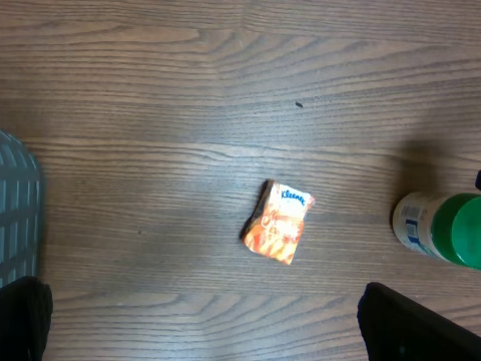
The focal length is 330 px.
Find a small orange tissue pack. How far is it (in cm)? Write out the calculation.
Position in the image: (276, 224)
Opposite edges: (265, 254), (290, 188)
Size in the image = sqrt((290 - 265)**2 + (254 - 188)**2) = 71 px
Actual size ~ 7.2 cm
Distance from the camera = focal length * actual size / size in the image = 330 * 7.2 / 71 = 33.5 cm
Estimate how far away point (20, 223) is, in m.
0.266
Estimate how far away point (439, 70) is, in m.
0.361
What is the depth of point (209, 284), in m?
0.353
